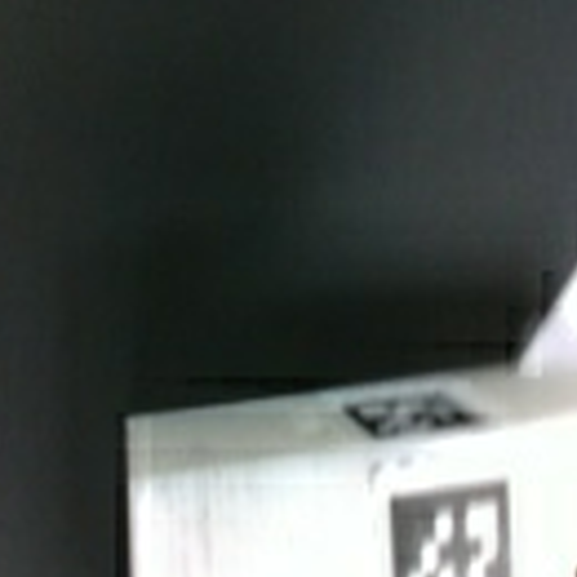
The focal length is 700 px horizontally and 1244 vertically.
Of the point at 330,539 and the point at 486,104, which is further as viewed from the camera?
the point at 486,104

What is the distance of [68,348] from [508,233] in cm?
8.9

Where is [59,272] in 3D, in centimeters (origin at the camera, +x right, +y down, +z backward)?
(-4.2, -0.2, -12.6)

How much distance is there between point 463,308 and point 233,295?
0.156 ft

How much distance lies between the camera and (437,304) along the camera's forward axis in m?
0.144

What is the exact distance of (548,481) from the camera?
11.8 cm

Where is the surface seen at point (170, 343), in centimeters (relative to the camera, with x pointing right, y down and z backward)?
(-2.2, 0.6, -13.1)

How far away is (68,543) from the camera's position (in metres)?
0.128

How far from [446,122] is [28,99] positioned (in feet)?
0.266

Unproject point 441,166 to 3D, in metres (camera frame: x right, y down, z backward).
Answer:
(0.031, -0.014, -0.144)

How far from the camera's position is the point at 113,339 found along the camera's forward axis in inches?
5.07

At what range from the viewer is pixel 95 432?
0.129 m

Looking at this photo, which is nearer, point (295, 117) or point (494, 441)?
point (494, 441)

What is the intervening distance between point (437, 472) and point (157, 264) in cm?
5.4

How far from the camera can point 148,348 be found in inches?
5.13

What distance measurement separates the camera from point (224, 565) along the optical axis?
10.3 cm

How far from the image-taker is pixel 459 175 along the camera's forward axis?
0.145m

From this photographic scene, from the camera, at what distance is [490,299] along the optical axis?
14.7cm

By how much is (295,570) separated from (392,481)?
0.056 feet

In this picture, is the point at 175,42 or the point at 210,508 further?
the point at 175,42
